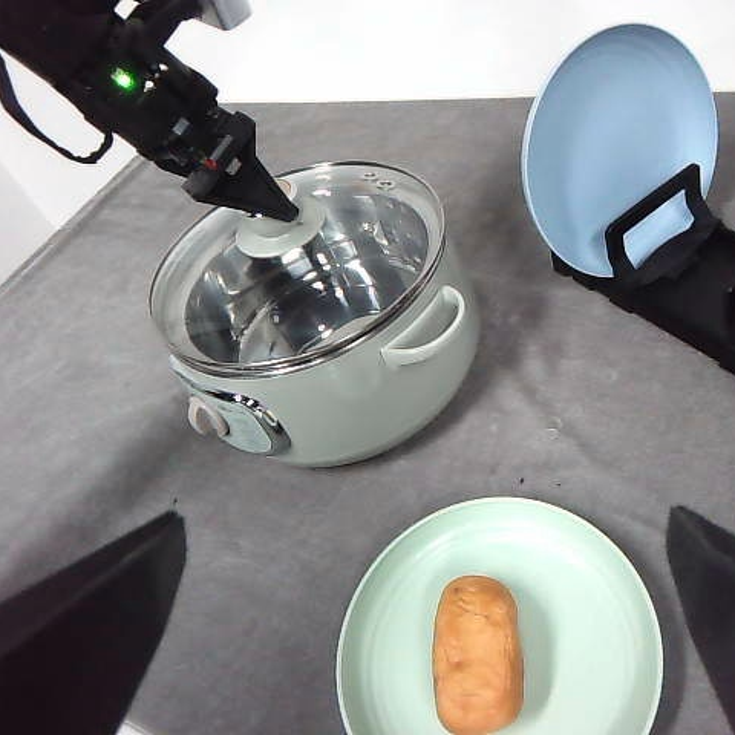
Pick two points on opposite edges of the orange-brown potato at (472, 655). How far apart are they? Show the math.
Actual span ≈ 5.1 cm
Opposite edges: (432, 655), (521, 655)
Span in the image = 521 − 432 = 89 px
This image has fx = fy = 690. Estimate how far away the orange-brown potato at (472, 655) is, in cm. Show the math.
Depth = focal length × actual span ÷ span in the image = 690 × 5.1 ÷ 89 = 39.5 cm
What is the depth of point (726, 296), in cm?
49.5
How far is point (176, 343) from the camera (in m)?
0.526
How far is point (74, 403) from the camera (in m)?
0.719
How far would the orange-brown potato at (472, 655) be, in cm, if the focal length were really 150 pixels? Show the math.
Depth = focal length × actual span ÷ span in the image = 150 × 5.1 ÷ 89 = 8.6 cm
